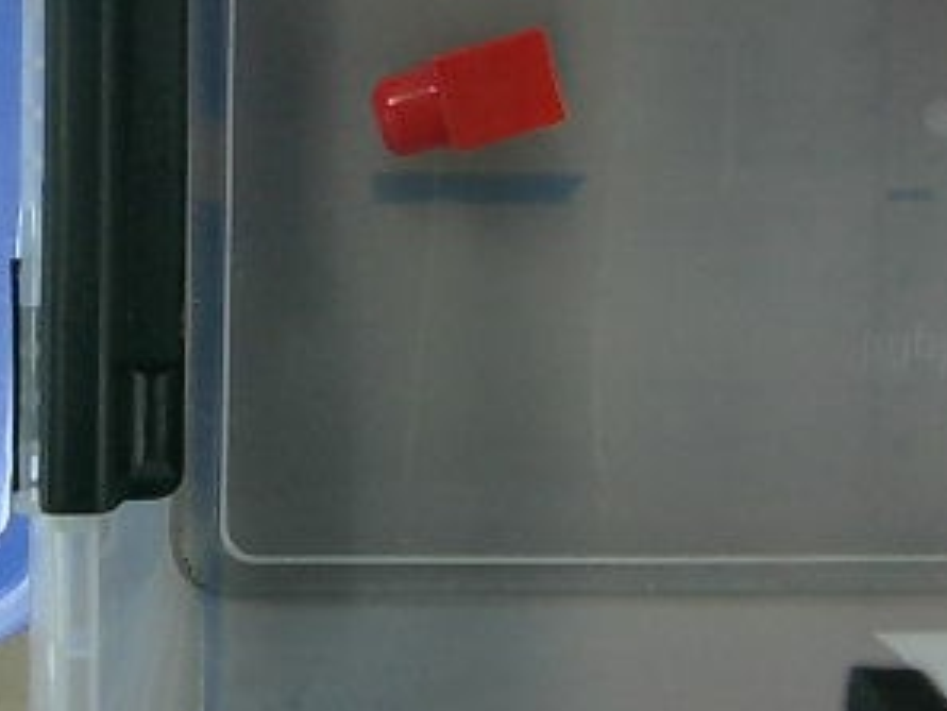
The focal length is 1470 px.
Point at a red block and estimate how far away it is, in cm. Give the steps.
Location: (483, 94)
Edge pixels: (381, 123), (553, 74)
Apparent size = sqrt((553 - 381)**2 + (123 - 74)**2) = 179 px
True size ~ 5.6 cm
Distance = focal length * true size / apparent size = 1470 * 5.6 / 179 = 46.0 cm
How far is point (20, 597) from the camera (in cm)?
47.7
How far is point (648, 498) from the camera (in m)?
0.51
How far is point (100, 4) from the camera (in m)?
0.32
